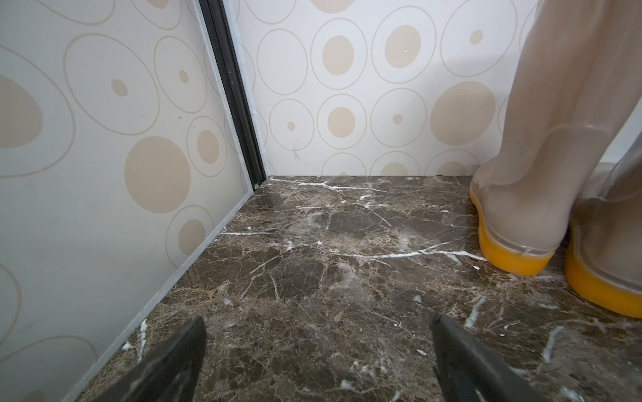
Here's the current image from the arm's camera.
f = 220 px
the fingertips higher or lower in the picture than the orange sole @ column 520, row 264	lower
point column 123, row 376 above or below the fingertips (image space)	below
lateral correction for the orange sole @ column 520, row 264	right
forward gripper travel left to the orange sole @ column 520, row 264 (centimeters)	11
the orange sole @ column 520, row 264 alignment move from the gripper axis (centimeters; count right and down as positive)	21, 7
